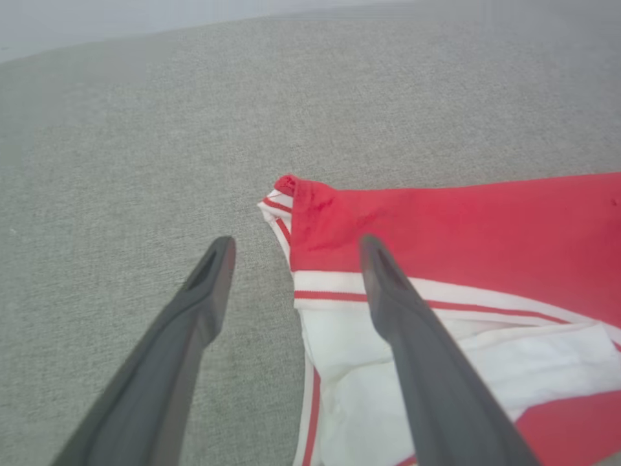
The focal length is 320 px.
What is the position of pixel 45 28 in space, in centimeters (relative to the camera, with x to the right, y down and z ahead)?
(-41.2, -31.9, 46.2)

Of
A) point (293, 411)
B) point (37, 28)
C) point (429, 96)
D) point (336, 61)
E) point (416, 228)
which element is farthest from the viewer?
point (37, 28)

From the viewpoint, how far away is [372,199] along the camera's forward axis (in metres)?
0.199

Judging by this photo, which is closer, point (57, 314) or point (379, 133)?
point (57, 314)

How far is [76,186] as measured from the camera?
22.2cm

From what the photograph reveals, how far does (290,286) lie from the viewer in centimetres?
18.5

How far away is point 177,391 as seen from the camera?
0.068 metres

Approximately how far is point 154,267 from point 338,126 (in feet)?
0.541

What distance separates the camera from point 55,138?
0.249 metres

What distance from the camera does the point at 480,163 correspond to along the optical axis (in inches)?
8.88

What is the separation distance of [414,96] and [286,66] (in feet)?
0.393

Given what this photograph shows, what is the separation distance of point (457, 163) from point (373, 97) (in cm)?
9.0

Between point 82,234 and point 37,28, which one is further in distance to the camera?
point 37,28

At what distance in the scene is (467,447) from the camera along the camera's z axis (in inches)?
2.09

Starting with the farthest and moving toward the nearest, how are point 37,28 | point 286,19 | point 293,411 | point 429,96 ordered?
1. point 37,28
2. point 286,19
3. point 429,96
4. point 293,411

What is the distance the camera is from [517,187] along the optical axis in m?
0.209

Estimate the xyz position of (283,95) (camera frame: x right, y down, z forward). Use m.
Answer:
(-0.022, -0.117, 0.264)

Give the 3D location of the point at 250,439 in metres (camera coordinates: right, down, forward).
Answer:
(-0.029, 0.101, 0.156)

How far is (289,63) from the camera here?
291 millimetres

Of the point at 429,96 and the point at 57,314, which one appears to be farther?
the point at 429,96

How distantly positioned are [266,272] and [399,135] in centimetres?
14.4

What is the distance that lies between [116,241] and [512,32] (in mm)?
418

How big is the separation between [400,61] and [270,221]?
207 mm
